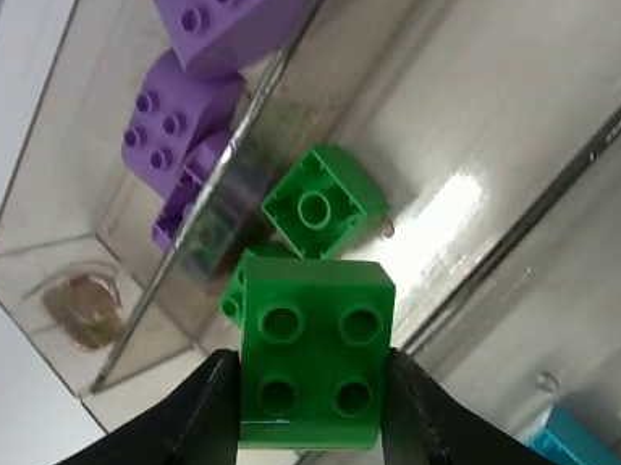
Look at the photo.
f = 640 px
Which way does the plain green brick near (230, 304) slide in the picture if it's pulled toward the small teal plastic four-stud brick near (561, 441), left or right?
Answer:
right
From the camera's angle, does the small teal plastic four-stud brick near (561, 441) head right if it's pushed away from the plain green brick near (230, 304)?
Answer:
yes
